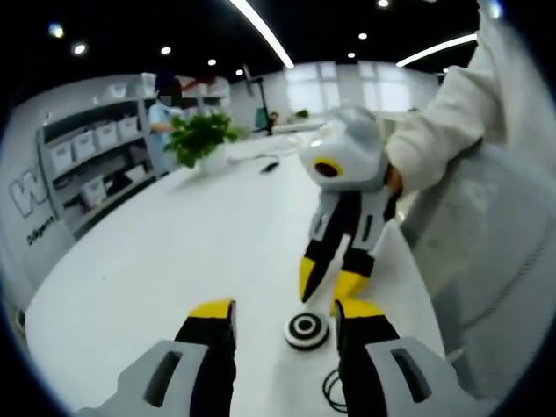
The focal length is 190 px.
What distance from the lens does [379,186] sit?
0.521 ft

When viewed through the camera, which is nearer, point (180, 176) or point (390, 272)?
point (390, 272)

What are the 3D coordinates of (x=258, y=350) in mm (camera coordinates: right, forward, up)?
(-20, 144, -140)

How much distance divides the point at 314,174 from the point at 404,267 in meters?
0.17

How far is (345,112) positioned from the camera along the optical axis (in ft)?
0.45

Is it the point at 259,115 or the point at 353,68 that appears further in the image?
the point at 353,68

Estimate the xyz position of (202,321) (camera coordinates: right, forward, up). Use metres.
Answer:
(-0.039, 0.078, -0.058)

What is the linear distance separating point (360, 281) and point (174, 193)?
74.6 cm

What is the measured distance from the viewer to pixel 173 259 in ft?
0.98

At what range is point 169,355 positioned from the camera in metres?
0.05

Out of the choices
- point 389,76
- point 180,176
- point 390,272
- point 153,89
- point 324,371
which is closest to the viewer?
point 324,371

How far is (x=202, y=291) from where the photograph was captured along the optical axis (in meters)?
0.23

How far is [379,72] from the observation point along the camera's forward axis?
131.09 inches

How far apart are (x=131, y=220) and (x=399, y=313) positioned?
775 millimetres

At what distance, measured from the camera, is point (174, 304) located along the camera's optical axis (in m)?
0.21

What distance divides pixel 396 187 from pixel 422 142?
81 mm

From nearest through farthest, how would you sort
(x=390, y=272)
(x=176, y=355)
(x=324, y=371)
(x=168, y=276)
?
(x=176, y=355) < (x=324, y=371) < (x=390, y=272) < (x=168, y=276)

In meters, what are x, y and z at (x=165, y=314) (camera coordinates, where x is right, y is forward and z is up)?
(-0.154, 0.189, -0.142)

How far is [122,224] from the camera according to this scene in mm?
520

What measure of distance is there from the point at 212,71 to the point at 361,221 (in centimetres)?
498.9

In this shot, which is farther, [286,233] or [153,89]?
[153,89]

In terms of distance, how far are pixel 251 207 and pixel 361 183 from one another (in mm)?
305

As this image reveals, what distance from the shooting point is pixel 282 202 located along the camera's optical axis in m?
0.42
